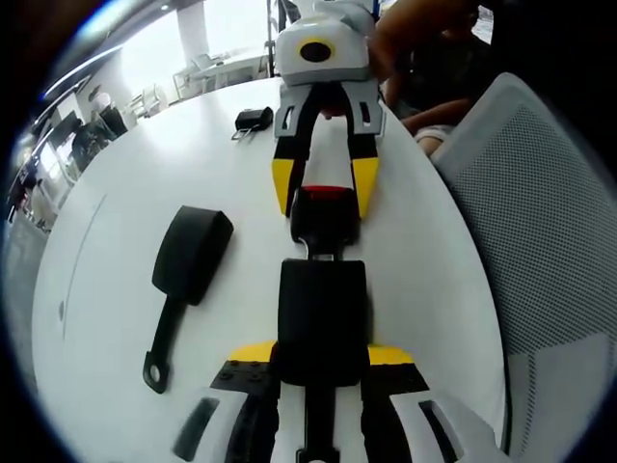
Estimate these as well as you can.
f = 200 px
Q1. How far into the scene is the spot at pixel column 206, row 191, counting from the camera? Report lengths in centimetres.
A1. 18.9cm

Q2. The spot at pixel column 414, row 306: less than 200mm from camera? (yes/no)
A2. Yes

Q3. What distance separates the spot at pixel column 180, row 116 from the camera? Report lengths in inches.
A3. 13.6in

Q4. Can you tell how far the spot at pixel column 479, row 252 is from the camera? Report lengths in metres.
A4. 0.170m

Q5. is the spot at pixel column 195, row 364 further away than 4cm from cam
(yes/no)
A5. Yes

